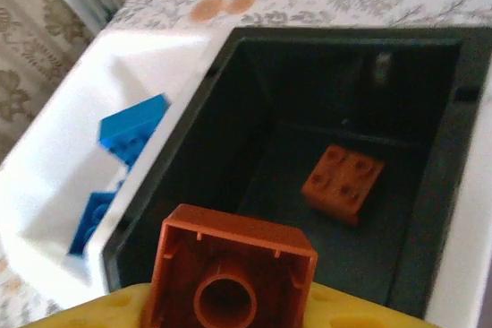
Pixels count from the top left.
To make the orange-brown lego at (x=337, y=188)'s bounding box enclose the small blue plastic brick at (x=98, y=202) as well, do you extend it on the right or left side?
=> left
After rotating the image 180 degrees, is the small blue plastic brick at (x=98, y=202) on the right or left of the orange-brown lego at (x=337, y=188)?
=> right
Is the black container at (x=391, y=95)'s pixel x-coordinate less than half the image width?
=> no
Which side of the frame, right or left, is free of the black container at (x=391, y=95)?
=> left
